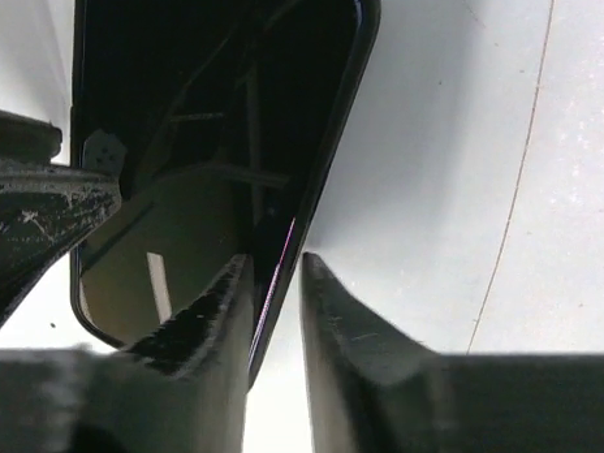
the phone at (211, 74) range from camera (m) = 0.128
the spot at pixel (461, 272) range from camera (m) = 0.148
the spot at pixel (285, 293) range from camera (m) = 0.159
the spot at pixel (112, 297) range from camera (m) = 0.181
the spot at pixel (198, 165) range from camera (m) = 0.142
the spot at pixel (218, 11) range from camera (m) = 0.119
